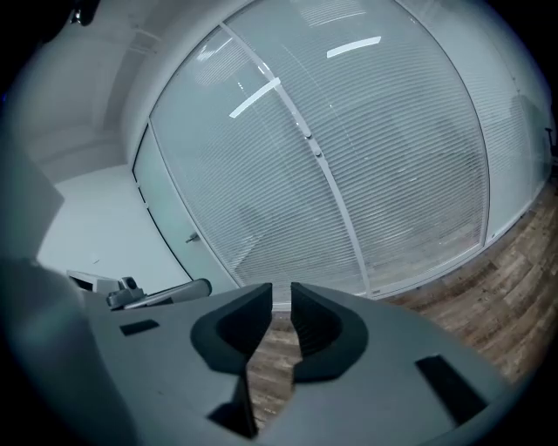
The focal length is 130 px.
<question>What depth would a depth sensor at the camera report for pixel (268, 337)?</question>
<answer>94.0 cm</answer>
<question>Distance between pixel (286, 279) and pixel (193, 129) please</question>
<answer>133.5 cm</answer>
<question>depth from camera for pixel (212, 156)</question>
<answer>77.2 cm</answer>
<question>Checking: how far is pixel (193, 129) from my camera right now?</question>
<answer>73.2 cm</answer>
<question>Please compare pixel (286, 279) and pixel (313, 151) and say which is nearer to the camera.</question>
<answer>pixel (313, 151)</answer>
